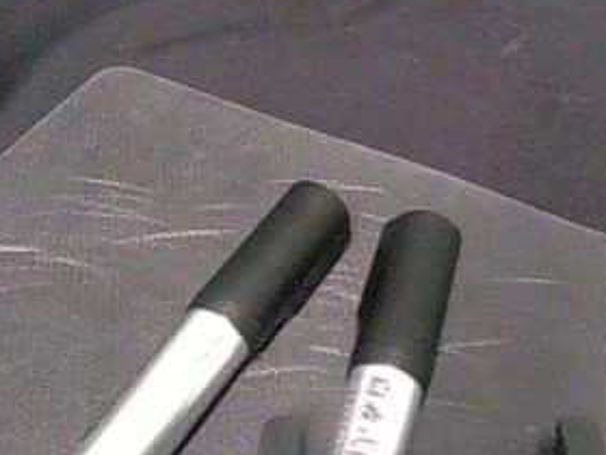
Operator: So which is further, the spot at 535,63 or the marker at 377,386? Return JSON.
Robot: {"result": "spot at 535,63"}
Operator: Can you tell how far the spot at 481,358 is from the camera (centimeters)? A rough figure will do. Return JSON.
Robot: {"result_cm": 21}
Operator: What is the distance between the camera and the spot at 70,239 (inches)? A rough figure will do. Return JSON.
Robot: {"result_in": 9}
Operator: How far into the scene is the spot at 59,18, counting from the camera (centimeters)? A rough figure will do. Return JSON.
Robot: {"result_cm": 30}
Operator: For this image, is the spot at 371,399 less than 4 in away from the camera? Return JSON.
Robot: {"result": false}
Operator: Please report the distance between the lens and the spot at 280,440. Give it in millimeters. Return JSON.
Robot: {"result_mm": 178}
